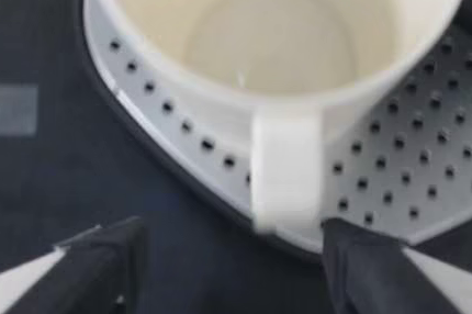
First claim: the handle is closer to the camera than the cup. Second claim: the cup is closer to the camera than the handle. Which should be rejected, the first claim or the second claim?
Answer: the second claim
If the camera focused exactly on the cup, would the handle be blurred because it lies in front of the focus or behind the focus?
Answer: in front of the focus
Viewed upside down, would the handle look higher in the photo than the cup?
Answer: yes
